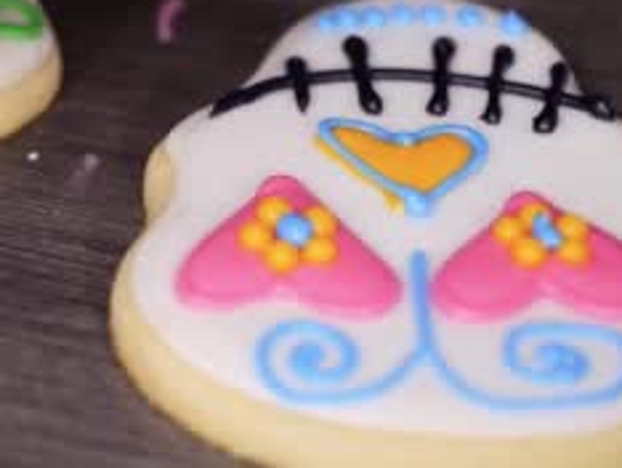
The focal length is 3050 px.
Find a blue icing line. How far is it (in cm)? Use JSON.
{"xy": [522, 360], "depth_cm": 34.8}
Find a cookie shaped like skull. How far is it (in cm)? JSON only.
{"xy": [426, 232], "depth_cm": 36.6}
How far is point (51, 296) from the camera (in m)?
0.368
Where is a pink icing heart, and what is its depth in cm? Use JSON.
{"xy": [548, 269], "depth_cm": 35.6}
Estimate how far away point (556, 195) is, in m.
0.372
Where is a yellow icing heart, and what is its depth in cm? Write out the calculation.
Pixel: (402, 160)
Edge pixels: (320, 144), (469, 163)
Size in pixels = √((469 − 320)² + (163 − 144)²) = 150 px
True size ≈ 1.8 cm
Distance = focal length × true size ÷ size in pixels = 3050 × 1.8 ÷ 150 = 36.6 cm
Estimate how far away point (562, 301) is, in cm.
35.5
